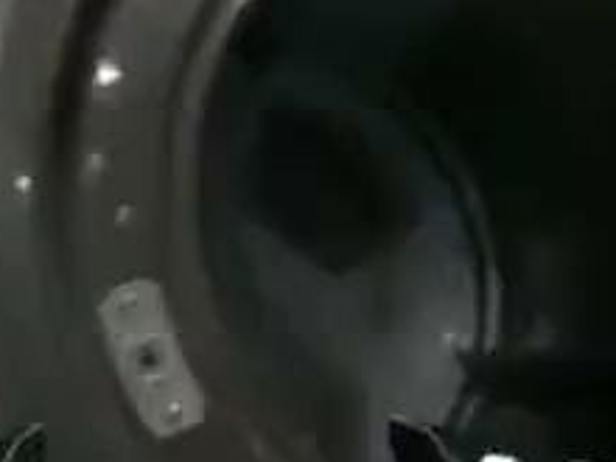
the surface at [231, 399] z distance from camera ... 528 mm.
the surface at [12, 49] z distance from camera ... 499 mm.
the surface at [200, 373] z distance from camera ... 524 mm.
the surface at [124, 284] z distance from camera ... 515 mm.
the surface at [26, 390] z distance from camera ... 493 mm.
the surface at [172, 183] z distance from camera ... 528 mm.
